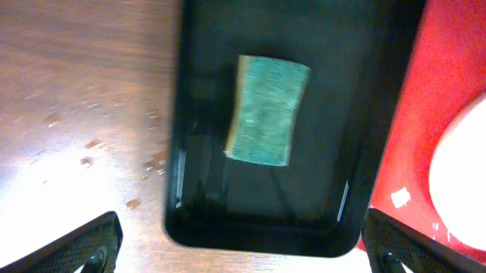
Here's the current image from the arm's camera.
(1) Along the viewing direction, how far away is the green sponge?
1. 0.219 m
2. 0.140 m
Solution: 1
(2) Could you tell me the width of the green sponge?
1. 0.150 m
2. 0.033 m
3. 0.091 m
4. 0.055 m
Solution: 4
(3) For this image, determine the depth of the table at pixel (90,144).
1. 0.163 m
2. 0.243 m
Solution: 2
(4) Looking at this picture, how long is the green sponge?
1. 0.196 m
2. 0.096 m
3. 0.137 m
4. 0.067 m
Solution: 2
